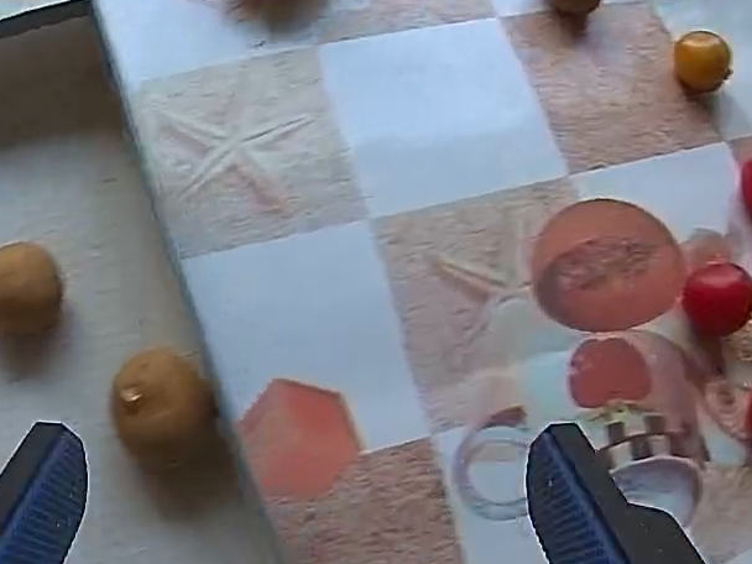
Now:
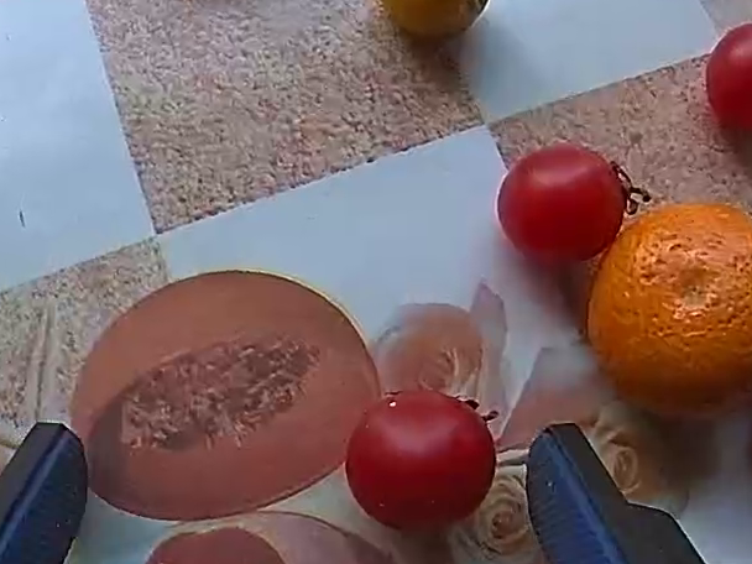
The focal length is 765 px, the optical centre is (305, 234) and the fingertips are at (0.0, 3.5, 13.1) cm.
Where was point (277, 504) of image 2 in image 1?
[639, 326]
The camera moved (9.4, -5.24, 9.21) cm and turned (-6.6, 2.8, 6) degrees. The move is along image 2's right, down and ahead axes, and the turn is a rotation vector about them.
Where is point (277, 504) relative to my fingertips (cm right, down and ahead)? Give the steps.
Match in image 1: (639, 326)
Lens distortion: too large to triangulate
Depth by eye ≈ 12.3 cm
Right of the camera ≈ -0.5 cm
Down from the camera ≈ 4.5 cm
Offset = (right, down, depth) - fingertips = (-0.5, 4.5, 12.3) - (0.0, 3.5, 13.1) = (-0.5, 1.0, -0.8) cm
If I closed now, would that point be between the fingertips? yes
